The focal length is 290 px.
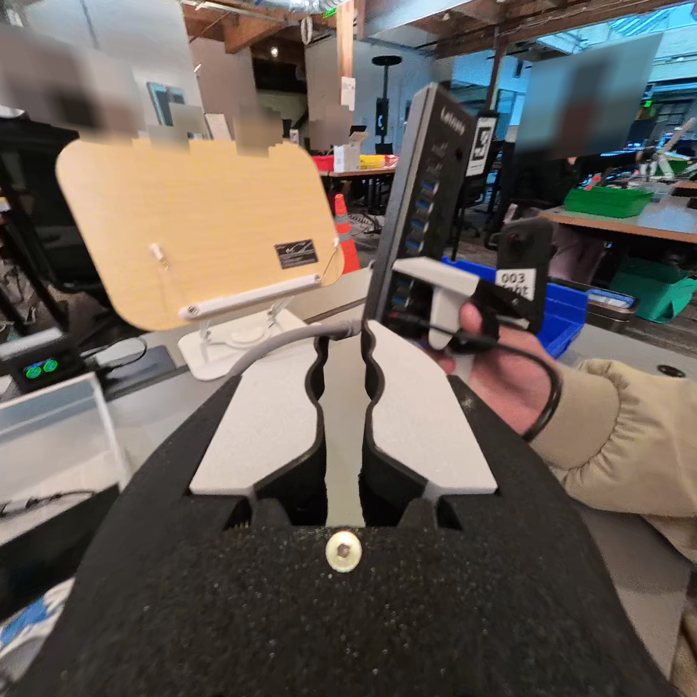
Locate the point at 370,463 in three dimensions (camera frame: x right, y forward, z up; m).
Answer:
(0.006, 0.073, -0.029)

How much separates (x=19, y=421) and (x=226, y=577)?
1.315 ft

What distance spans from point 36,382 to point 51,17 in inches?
264.80

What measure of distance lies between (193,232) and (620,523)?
0.593 metres

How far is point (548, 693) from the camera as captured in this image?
36mm

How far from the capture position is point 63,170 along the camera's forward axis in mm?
330

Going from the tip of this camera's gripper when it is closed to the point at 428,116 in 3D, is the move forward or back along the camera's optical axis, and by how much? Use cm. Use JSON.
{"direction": "forward", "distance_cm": 4.7}

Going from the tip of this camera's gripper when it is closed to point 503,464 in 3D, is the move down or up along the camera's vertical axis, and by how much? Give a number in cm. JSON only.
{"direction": "down", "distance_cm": 3.7}

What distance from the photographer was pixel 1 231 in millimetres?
1535

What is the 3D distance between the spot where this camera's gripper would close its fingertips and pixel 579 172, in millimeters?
2258

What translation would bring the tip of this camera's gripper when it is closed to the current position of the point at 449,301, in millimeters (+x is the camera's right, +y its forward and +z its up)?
(78, 78, 26)

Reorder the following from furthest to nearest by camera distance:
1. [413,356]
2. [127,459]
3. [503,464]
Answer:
[127,459], [413,356], [503,464]

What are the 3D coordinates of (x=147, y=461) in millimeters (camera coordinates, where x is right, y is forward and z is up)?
(-47, 68, -26)

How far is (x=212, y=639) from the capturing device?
0.132 ft

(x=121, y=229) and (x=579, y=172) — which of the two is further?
(x=579, y=172)

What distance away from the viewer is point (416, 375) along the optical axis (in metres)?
0.094

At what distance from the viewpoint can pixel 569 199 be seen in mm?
1541

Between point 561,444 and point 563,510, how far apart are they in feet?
0.799

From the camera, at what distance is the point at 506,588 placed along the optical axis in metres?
0.045

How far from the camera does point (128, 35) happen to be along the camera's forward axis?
4.355 meters

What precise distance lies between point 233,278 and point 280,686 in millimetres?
442

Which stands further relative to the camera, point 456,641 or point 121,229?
point 121,229

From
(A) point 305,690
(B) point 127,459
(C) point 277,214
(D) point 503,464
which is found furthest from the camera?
(C) point 277,214

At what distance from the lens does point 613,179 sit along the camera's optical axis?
171.0 centimetres

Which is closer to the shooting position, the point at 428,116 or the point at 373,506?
the point at 428,116

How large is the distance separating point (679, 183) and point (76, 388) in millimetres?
2806

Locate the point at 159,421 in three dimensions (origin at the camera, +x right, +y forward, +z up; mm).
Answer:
(-258, 400, -99)
